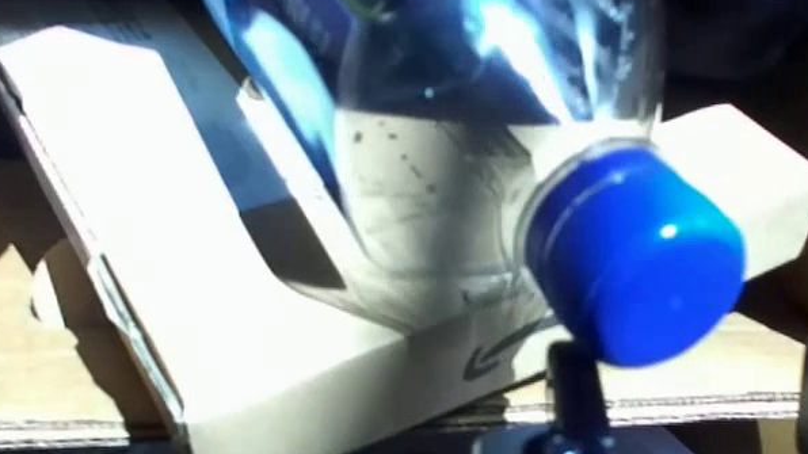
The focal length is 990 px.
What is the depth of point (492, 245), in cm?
18.2
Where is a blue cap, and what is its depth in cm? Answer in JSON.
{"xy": [635, 248], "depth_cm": 14.3}
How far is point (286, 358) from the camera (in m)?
0.189
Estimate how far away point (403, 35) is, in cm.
16.6
